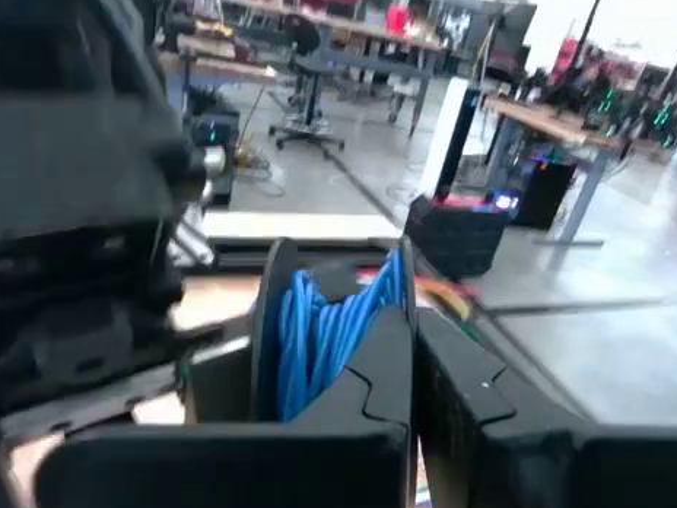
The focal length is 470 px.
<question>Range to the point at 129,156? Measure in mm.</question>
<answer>117 mm</answer>
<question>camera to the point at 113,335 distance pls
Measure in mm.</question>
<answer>142 mm</answer>
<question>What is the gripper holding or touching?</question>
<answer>The gripper is at a black spool wound with blue cord or wire.</answer>
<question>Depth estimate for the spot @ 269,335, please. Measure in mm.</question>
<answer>113 mm</answer>
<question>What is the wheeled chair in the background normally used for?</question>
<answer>Sitting on</answer>
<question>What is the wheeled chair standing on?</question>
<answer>The wheeled chair is standing on the grey floor.</answer>
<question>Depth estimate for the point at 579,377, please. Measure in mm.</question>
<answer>1835 mm</answer>
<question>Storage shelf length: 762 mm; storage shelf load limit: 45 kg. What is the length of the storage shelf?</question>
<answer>The storage shelf is 762 mm long.</answer>
